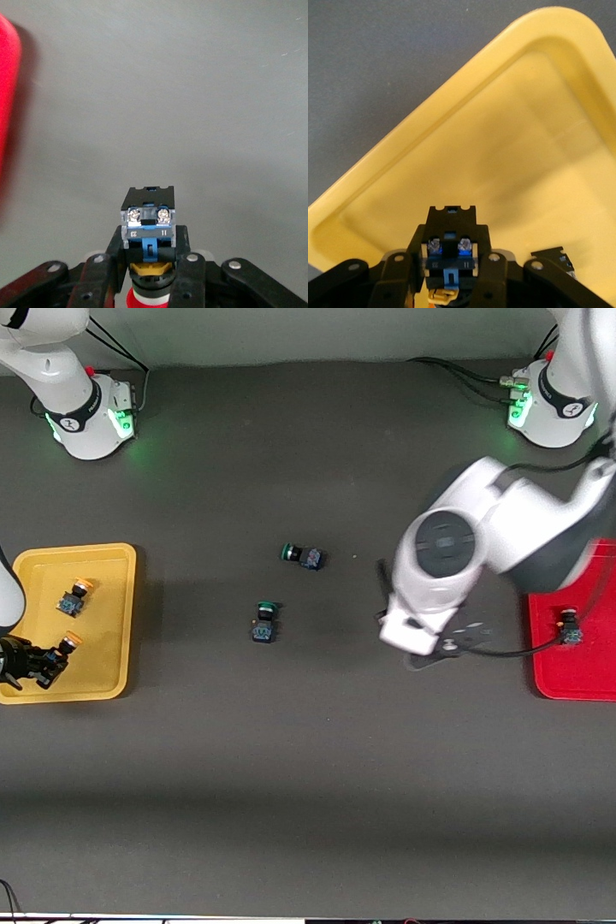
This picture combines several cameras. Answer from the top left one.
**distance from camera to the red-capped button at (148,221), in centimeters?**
12.2 centimeters

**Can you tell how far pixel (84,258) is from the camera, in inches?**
16.1 inches

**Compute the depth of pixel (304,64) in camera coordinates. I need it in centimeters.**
28.6 centimeters

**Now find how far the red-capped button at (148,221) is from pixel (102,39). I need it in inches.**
10.7 inches

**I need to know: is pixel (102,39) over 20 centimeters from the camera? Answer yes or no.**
yes

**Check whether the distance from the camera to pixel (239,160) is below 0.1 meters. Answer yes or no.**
no

